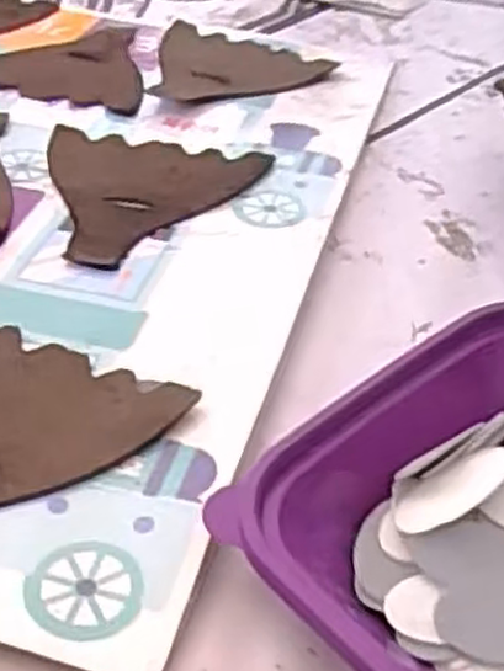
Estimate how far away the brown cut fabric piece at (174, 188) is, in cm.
53.5
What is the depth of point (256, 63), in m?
0.654
